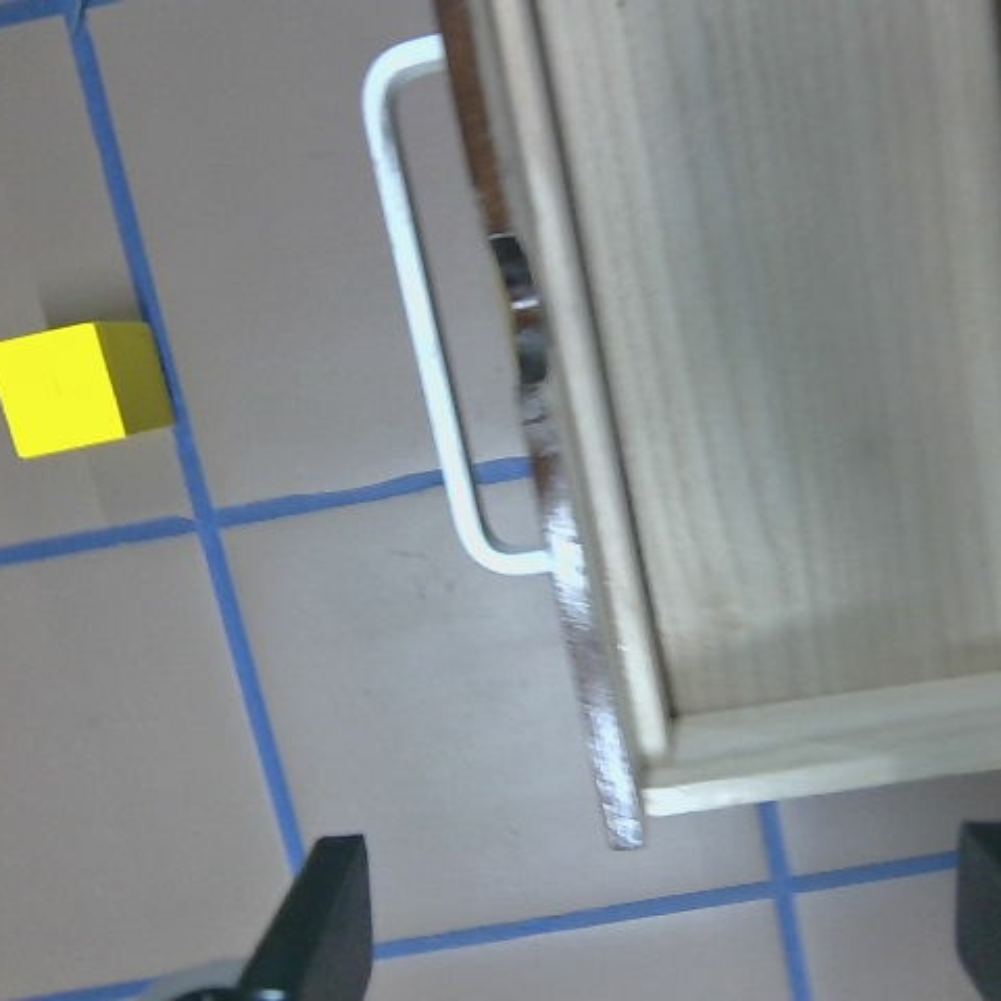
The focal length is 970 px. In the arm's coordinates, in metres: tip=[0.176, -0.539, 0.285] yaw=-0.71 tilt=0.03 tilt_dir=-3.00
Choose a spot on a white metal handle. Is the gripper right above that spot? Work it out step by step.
White metal handle: pixel (420, 313)
Going straight down, the gripper lands at: (632, 620)
Offset right in the picture ≈ -0.092 m
Offset up in the picture ≈ 0.107 m
Picture right, in the arm's axes = (cos(yaw), sin(yaw)) = (cos(-0.71), sin(-0.71)) = (0.758, -0.652)
Picture up, in the arm's axes = (-sin(yaw), cos(yaw)) = (0.652, 0.758)
Move = offset right × picture right + offset up × picture up = -0.092 × (0.758, -0.652) + 0.107 × (0.652, 0.758) = (0.000, 0.141) m
Goal = tip + move = (0.176, -0.539) + (0.000, 0.141) = (0.176, -0.398) m
Length of the move = √(0.000² + 0.141²) = 0.141 m
Lined up (within 0.02 m)? 0.141 ≥ 0.02, so no
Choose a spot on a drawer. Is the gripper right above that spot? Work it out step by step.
Drawer: pixel (806, 418)
Going straight down, the gripper lands at: (632, 620)
Offset right in the picture ≈ 0.061 m
Offset up in the picture ≈ 0.062 m
Picture right, in the arm's axes = (cos(yaw), sin(yaw)) = (cos(-0.71), sin(-0.71)) = (0.758, -0.652)
Picture up, in the arm's axes = (-sin(yaw), cos(yaw)) = (0.652, 0.758)
Move = offset right × picture right + offset up × picture up = 0.061 × (0.758, -0.652) + 0.062 × (0.652, 0.758) = (0.087, 0.007) m
Goal = tip + move = (0.176, -0.539) + (0.087, 0.007) = (0.263, -0.532) m
Length of the move = √(0.087² + 0.007²) = 0.087 m
Lined up (within 0.02 m)? 0.087 ≥ 0.02, so no
